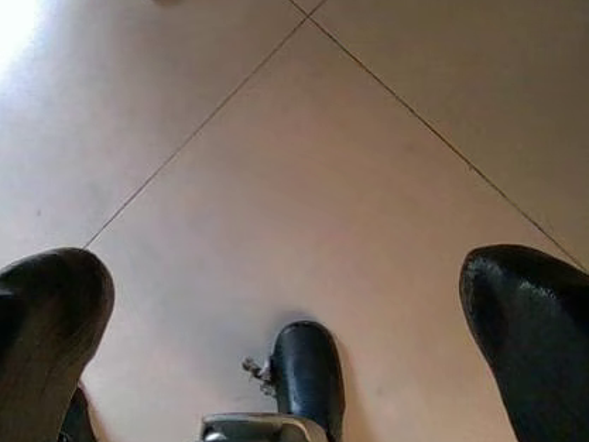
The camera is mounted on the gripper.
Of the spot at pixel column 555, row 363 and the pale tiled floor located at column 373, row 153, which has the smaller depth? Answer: I'd say the spot at pixel column 555, row 363.
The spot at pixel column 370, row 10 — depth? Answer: That's 62.2 centimetres.
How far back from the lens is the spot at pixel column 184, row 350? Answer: Somewhere near 62.5 centimetres.
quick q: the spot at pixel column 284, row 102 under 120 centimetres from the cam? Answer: yes
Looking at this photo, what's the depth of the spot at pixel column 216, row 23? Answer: It's about 63.5 centimetres away.
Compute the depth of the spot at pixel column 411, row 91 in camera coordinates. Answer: It's roughly 61.5 centimetres from the lens.
